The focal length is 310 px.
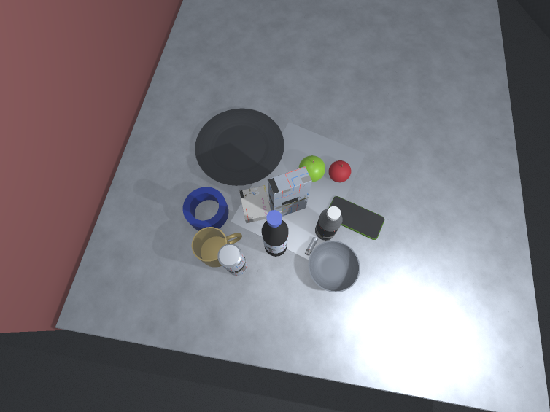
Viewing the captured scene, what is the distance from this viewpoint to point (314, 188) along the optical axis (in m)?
0.862

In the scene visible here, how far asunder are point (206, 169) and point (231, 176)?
7.6 centimetres

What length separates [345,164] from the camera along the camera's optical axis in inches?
32.51

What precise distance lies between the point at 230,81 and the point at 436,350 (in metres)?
0.954

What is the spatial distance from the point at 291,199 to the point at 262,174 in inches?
6.48

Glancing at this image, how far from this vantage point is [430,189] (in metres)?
0.855

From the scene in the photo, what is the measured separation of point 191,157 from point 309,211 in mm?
384

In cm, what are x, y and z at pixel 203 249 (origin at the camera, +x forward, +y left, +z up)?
(80.2, 18.7, -11.3)

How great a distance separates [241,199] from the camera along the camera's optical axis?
2.702 feet

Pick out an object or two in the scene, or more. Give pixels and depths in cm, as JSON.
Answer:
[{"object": "box", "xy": [254, 203], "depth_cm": 81.8}, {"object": "bottle", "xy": [328, 223], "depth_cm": 70.2}, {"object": "phone", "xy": [359, 218], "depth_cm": 82.0}, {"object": "mug", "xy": [211, 244], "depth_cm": 80.6}]

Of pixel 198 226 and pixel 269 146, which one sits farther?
pixel 269 146

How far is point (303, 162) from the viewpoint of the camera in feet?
2.706

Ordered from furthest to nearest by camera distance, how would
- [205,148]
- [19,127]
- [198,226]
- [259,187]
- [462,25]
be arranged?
[462,25]
[205,148]
[259,187]
[198,226]
[19,127]

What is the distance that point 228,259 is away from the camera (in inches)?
25.99

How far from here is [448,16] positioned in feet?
3.576

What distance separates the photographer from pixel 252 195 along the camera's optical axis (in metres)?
0.827

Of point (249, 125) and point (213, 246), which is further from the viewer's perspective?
point (249, 125)

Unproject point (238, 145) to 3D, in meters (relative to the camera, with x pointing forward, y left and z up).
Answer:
(0.910, 0.108, 0.181)
